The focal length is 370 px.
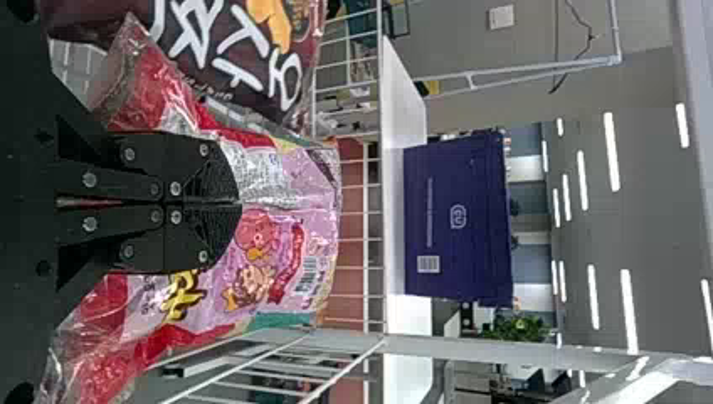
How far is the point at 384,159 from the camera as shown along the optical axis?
1.102 meters

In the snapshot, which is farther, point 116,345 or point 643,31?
point 643,31

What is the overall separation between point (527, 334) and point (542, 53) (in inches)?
262.49

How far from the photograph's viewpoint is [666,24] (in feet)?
5.532

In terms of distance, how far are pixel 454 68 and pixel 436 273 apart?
1400mm

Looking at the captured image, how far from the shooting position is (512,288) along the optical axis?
1027mm

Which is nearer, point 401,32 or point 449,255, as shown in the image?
point 449,255

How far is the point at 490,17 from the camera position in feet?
6.676

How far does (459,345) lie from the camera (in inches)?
12.63

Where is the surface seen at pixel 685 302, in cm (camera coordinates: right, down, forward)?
(288.0, 90.6, 322.7)

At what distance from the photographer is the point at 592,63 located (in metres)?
1.395

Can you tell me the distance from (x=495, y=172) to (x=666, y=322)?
12.482 feet

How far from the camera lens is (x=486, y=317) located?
7564 mm

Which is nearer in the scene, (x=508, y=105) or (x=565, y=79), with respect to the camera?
(x=565, y=79)

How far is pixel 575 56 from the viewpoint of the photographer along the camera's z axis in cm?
182.6

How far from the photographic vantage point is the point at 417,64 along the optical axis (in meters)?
2.182

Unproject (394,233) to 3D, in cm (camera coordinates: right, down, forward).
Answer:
(9.9, 10.0, 112.4)

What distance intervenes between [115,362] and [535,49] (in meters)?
2.207

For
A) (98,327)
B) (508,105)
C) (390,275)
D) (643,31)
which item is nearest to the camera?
(98,327)

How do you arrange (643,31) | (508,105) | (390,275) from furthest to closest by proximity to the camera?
(508,105) → (643,31) → (390,275)

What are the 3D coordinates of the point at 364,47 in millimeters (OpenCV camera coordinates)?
(11, -801, 1916)

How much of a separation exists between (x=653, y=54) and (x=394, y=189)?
1546mm

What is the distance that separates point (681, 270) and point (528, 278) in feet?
13.031
